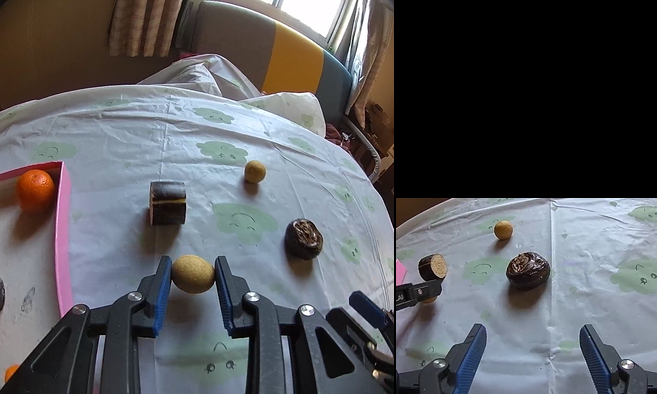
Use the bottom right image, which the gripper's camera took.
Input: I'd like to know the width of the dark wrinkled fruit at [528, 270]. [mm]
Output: 40
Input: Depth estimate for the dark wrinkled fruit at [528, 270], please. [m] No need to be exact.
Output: 0.17
